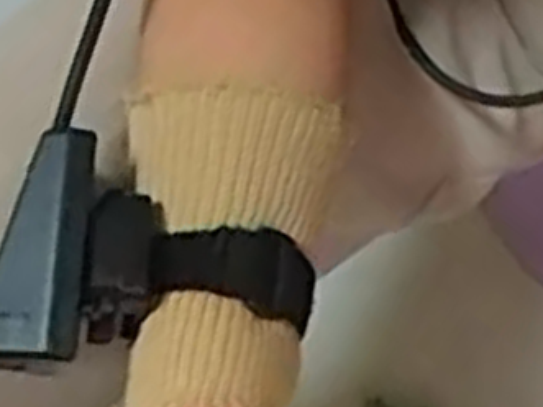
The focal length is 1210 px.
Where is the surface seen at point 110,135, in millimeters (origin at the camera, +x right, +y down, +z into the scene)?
(-53, -23, 406)

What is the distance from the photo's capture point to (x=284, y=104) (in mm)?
386

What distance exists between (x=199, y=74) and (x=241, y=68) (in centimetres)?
1.4

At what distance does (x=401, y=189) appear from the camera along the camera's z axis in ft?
1.753

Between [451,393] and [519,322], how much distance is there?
6.6 centimetres

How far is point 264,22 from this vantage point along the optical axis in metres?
0.387

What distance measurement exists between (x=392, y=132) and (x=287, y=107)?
5.79 inches

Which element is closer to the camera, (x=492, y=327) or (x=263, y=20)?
(x=263, y=20)

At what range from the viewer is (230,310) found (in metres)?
0.358

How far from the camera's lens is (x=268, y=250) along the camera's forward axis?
372 millimetres

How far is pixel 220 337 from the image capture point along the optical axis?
354mm

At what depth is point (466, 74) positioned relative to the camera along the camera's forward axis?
1.647 ft

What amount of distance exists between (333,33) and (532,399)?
438 mm

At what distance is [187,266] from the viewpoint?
36.0 centimetres

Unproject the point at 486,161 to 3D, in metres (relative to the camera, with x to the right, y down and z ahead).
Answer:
(0.094, -0.018, 0.523)

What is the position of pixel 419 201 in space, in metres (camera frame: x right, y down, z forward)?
(0.066, -0.001, 0.538)

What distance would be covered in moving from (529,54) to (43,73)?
0.694 ft

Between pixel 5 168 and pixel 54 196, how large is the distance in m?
0.035

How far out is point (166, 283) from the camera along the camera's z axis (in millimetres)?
356
